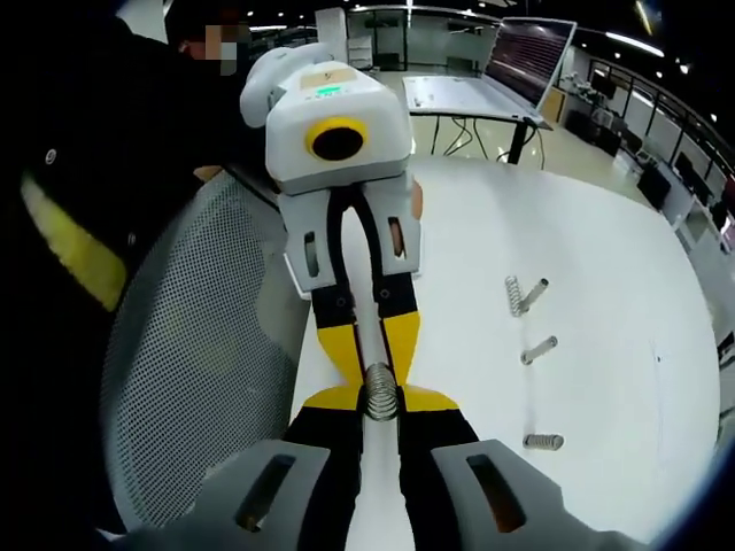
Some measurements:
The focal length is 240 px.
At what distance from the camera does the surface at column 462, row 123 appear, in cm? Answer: 245.8 centimetres
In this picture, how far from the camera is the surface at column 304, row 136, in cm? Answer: 8.7 centimetres
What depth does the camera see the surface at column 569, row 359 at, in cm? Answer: 22.5 centimetres
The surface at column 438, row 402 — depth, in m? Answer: 0.088 metres
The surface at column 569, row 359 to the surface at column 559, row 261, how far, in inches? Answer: 6.4 inches
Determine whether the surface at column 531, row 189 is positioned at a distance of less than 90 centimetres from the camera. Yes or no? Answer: yes
